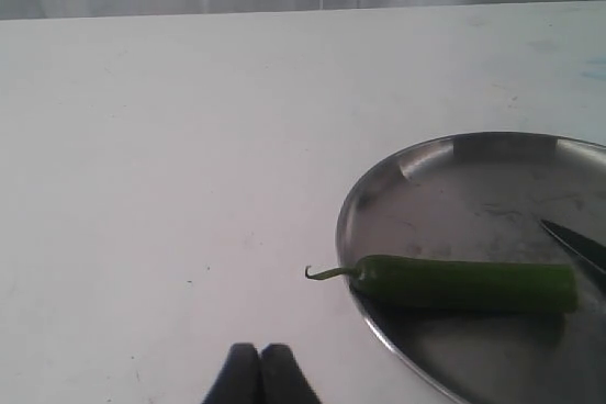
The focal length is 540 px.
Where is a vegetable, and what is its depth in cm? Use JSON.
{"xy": [410, 282], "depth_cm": 28.1}
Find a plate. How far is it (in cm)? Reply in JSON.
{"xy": [466, 197], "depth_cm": 37.1}
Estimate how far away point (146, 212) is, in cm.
36.5
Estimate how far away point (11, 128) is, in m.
0.457
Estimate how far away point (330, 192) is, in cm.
38.2
